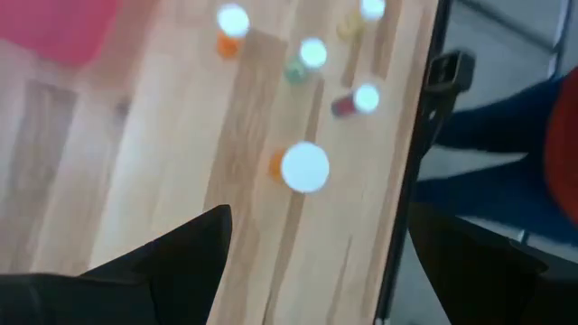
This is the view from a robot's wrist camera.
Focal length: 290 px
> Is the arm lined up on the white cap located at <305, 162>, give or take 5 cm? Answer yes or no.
Yes
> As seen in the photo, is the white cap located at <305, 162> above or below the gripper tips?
Above
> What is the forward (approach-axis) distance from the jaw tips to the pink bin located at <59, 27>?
19.5 cm
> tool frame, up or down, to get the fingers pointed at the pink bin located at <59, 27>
Up
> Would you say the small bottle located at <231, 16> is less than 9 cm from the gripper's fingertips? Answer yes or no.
No
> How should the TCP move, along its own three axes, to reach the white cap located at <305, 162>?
0.2 cm right / 3.0 cm down / 14.9 cm forward
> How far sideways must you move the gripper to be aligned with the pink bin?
22.4 cm left
